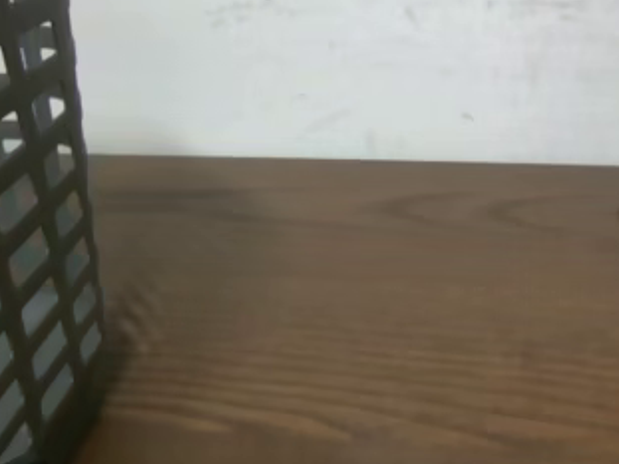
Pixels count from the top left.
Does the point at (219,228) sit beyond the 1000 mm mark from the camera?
No
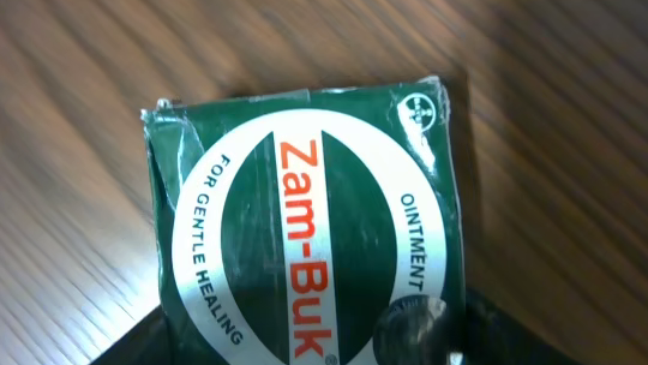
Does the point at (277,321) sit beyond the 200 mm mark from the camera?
No
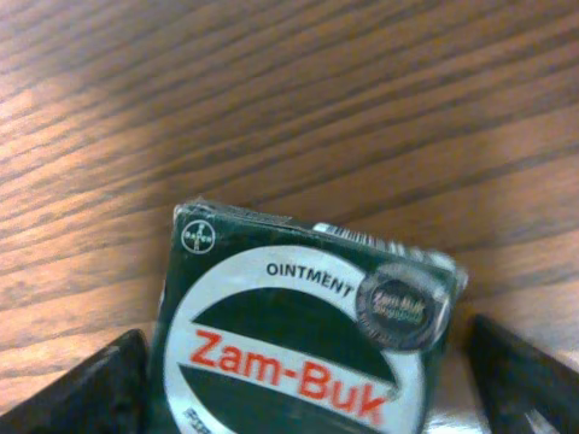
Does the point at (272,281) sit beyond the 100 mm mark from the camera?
No
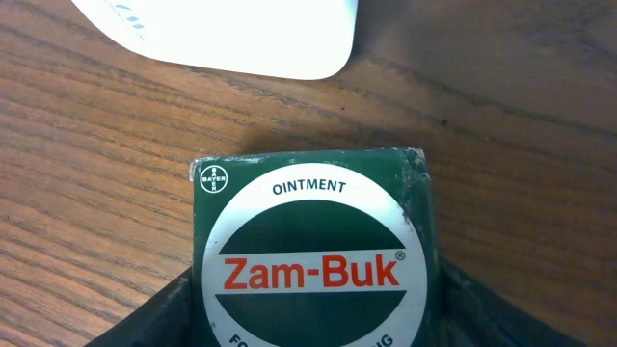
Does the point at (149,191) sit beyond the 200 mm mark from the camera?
No
